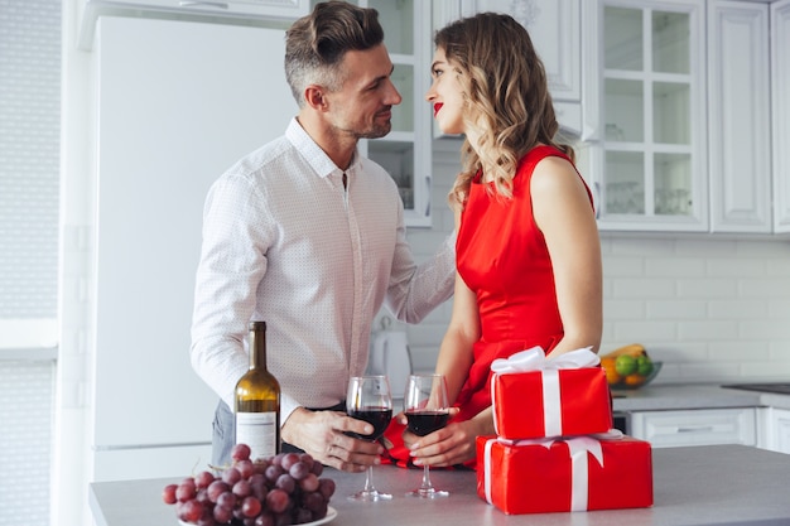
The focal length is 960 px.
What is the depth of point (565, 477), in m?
1.460
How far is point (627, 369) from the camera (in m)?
3.756
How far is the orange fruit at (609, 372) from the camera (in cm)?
374.2
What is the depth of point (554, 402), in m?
1.463
